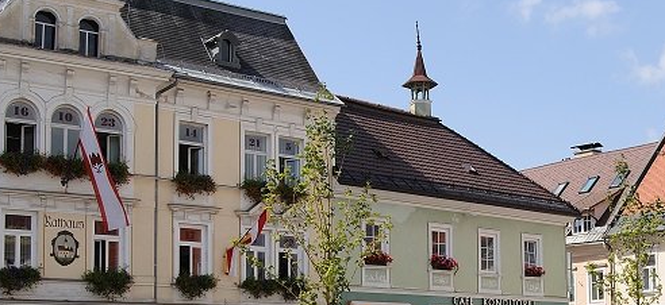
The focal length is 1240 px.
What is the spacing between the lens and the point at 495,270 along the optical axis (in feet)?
154

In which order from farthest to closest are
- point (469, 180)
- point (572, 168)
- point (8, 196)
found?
point (572, 168) → point (469, 180) → point (8, 196)

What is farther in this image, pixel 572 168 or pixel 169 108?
pixel 572 168

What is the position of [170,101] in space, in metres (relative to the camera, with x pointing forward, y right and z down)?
(38.27, -4.88, -1.53)

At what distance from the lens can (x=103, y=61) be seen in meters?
36.6

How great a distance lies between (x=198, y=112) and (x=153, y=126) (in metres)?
1.69

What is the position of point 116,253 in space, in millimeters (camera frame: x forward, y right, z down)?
(36639, -6235, 2931)

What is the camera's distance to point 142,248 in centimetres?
3709

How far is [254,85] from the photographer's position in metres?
40.4

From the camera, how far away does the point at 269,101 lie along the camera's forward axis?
40581 millimetres

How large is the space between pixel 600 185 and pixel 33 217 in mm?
35231

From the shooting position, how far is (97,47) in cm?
3710

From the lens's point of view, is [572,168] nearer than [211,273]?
No

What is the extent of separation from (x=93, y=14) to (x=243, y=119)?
5.87 meters

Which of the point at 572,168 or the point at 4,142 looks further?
the point at 572,168

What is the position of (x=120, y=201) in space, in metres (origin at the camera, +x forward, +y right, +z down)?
(35.40, -5.90, 1.39)

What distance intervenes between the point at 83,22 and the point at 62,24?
0.80 m

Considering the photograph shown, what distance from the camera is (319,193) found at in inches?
989

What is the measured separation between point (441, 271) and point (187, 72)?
1221 centimetres

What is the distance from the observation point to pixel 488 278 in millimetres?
46471

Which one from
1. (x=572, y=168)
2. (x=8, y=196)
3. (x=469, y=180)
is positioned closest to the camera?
(x=8, y=196)

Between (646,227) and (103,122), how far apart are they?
16647mm

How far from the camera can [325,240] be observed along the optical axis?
80.3 feet
